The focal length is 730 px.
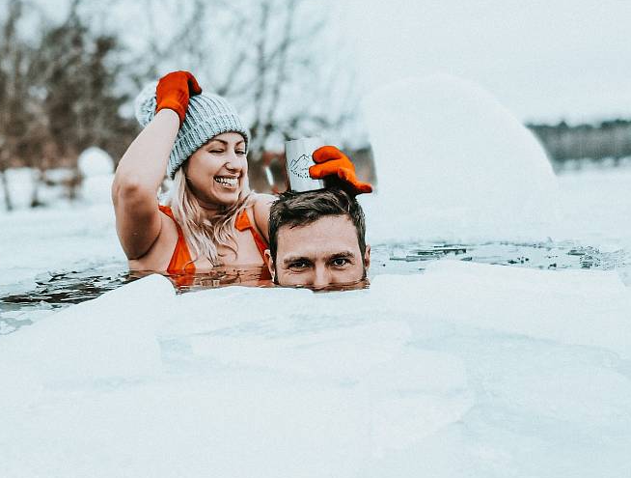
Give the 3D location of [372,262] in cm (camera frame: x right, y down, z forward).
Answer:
(25, 10, 314)

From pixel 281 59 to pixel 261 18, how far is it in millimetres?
703

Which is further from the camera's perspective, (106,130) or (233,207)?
(106,130)

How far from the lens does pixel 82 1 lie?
554 inches

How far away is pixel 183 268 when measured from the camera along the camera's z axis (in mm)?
2841

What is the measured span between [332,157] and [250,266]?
27.0 inches

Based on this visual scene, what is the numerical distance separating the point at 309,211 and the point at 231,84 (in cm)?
977

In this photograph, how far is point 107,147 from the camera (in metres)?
15.2

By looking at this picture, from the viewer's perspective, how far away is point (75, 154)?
13.2 meters

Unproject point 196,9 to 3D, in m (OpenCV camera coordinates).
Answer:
(-1.91, -3.68, 11.69)

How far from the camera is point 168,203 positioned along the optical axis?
335 centimetres

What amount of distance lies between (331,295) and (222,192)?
1226 mm

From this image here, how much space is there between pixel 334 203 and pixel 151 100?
1.26m

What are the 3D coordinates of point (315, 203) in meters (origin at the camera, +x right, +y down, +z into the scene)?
(0.00, -0.11, 2.24)

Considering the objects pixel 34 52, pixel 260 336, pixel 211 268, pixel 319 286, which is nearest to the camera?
pixel 260 336

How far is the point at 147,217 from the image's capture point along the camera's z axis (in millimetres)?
2634

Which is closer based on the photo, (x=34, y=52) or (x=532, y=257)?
(x=532, y=257)

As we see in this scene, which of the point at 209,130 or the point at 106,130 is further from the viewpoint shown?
the point at 106,130

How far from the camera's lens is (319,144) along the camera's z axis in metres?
2.64

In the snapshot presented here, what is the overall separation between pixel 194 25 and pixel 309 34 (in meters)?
1.84

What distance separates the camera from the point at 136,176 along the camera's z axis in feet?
8.20

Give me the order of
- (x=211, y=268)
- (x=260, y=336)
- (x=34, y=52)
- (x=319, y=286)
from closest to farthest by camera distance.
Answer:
(x=260, y=336) → (x=319, y=286) → (x=211, y=268) → (x=34, y=52)

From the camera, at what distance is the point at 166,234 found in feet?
9.59
